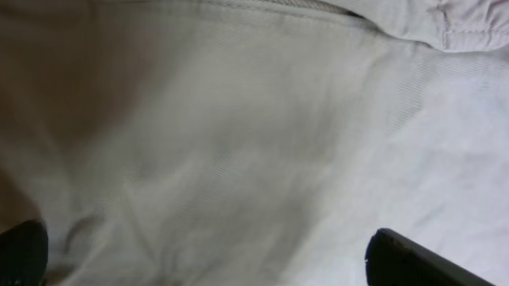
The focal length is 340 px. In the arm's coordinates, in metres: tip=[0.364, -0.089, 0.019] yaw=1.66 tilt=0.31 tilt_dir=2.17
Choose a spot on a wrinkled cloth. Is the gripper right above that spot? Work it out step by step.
Wrinkled cloth: pixel (214, 131)
Going straight down, the gripper lands at: (185, 193)
Error right in the picture ≈ 0.009 m
Error up in the picture ≈ 0.022 m
Picture right, in the arm's axes = (cos(yaw), sin(yaw)) = (cos(1.66), sin(1.66)) = (-0.089, 0.996)
Picture up, in the arm's axes = (-sin(yaw), cos(yaw)) = (-0.996, -0.089)
Move = error right × picture right + error up × picture up = 0.009 × (-0.089, 0.996) + 0.022 × (-0.996, -0.089) = (-0.023, 0.007) m
Target = tip + move = (0.364, -0.089) + (-0.023, 0.007) = (0.341, -0.082) m
Distance to move = √((-0.023)² + 0.007²) = 0.024 m
Lined up (within 0.02 m)? 0.024 ≥ 0.02, so no
